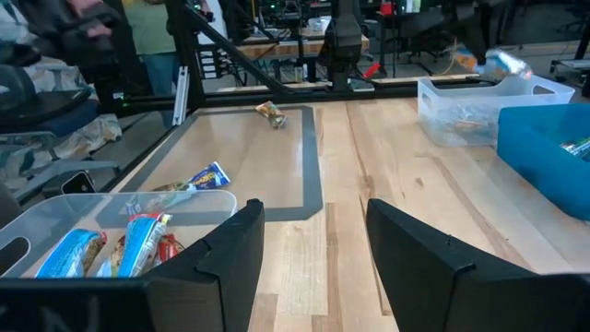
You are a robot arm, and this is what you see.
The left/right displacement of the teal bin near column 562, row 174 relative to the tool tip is 0.283 meters right.
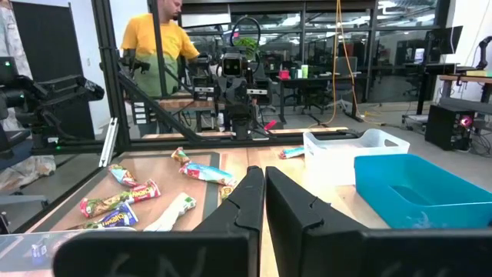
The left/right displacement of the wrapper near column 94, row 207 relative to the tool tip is 0.271 meters left.
